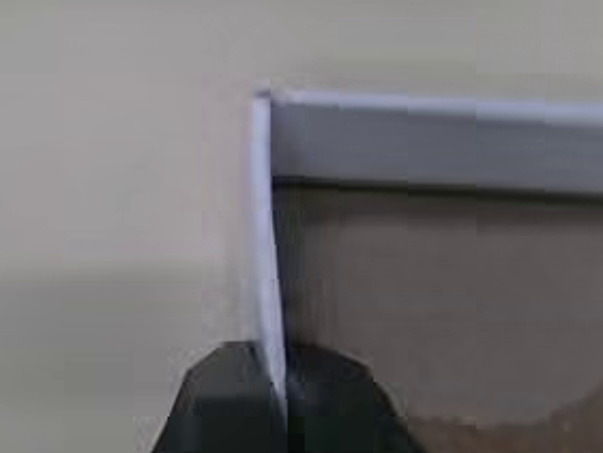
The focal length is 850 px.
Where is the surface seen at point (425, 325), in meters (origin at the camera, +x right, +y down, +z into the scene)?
(0.016, 0.013, 0.110)

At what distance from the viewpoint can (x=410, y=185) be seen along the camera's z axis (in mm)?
115

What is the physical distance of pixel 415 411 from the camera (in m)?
0.104

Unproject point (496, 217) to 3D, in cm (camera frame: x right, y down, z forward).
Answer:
(2.6, -0.1, 12.0)

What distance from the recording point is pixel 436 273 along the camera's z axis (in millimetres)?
113

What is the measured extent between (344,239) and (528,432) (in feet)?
0.111

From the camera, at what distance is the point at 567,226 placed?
0.402 feet

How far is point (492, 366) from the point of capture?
4.38 inches

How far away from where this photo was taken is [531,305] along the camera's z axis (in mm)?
116

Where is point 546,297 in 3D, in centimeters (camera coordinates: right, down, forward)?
(3.2, 1.0, 11.7)

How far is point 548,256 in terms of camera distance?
0.120 meters

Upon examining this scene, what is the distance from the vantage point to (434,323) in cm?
11.1

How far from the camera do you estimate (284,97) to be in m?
0.105
